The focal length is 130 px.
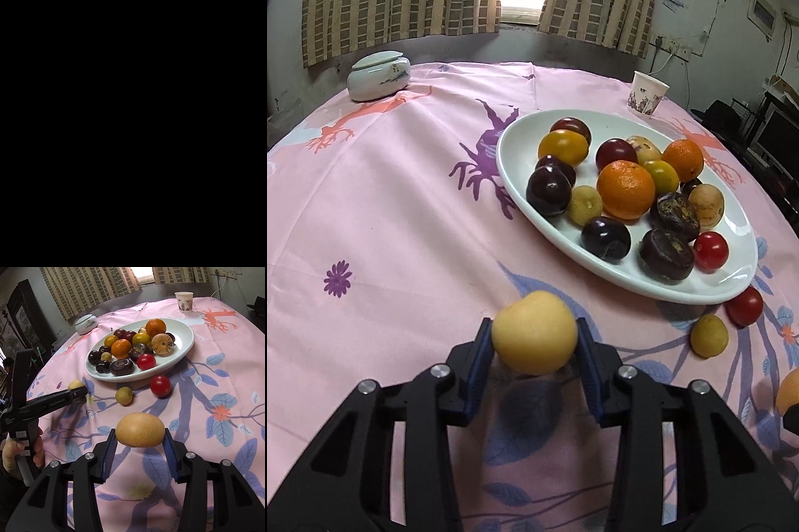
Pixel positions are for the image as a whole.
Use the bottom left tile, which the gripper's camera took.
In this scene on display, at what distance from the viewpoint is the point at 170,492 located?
103mm

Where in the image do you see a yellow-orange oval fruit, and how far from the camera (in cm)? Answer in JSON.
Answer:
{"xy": [140, 430], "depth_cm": 9.5}

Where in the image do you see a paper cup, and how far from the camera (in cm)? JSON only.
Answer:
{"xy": [184, 301], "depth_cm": 32.2}

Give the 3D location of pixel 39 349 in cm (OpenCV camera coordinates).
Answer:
(-131.4, -70.3, 130.1)

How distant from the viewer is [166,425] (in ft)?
0.51

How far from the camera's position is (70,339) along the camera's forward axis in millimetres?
621

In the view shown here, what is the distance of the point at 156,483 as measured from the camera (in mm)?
116

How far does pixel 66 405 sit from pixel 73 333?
1.60 meters

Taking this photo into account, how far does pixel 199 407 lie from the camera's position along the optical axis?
15.0 centimetres

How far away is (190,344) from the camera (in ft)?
0.60

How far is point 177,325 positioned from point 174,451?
29.6 centimetres

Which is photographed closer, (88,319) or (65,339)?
(88,319)

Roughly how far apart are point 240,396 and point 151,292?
118.3cm

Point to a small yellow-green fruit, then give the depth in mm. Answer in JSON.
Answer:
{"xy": [124, 395], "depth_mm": 186}

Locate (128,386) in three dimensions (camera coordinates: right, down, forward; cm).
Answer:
(-0.7, -2.4, 22.2)

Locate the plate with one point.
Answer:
[185, 348]

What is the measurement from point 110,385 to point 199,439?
0.590ft

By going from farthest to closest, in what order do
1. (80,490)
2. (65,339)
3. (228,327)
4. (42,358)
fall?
(42,358)
(65,339)
(228,327)
(80,490)

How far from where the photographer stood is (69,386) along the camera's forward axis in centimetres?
23.8

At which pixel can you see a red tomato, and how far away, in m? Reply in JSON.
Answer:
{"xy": [160, 385], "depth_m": 0.168}

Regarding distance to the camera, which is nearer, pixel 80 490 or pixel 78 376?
pixel 80 490

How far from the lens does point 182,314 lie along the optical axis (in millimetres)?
353
